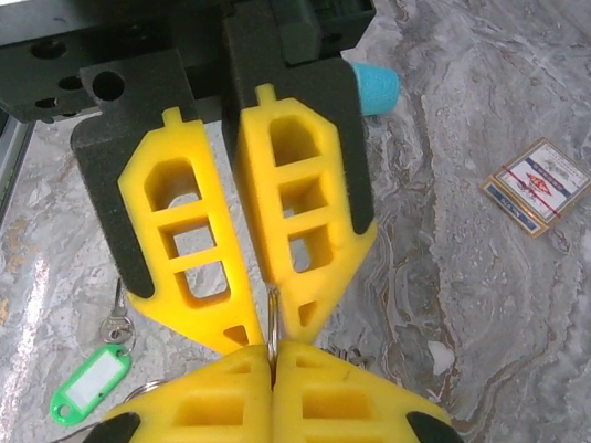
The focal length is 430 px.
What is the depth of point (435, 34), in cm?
48.0
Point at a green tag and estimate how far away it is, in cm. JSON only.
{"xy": [105, 368], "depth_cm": 24.5}
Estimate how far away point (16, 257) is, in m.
0.272
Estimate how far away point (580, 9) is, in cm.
56.6
